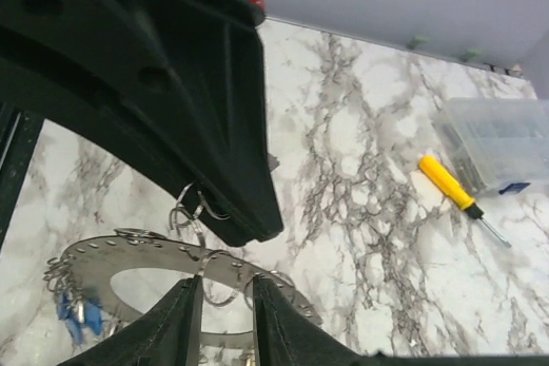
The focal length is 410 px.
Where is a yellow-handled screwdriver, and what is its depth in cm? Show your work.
Position in the image: (436, 173)
Edge pixels: (422, 158), (510, 247)
Span in the image = sqrt((510 - 422)**2 + (247 - 158)**2) = 125 px
Actual span ~ 15.0 cm
Distance from the camera = focal length * actual span / span in the image = 410 * 15.0 / 125 = 49.2 cm
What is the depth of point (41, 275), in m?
0.364
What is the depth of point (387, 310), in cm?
42.4
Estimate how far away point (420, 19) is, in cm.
66.2
